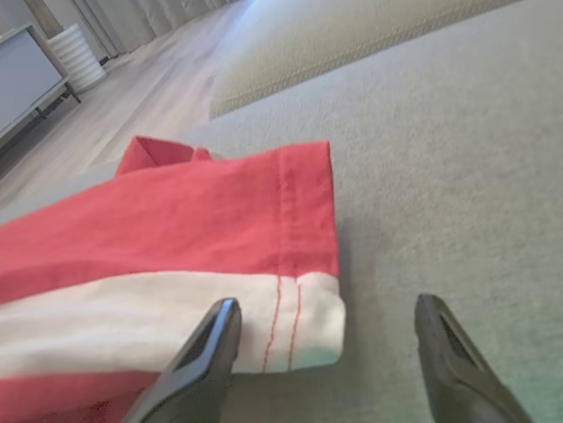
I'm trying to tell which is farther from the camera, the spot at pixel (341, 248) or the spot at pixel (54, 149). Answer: the spot at pixel (54, 149)
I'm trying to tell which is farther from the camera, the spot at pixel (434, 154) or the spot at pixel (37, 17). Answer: the spot at pixel (37, 17)
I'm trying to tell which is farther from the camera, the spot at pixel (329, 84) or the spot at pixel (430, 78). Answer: the spot at pixel (329, 84)
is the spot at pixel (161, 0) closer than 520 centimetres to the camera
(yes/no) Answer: yes
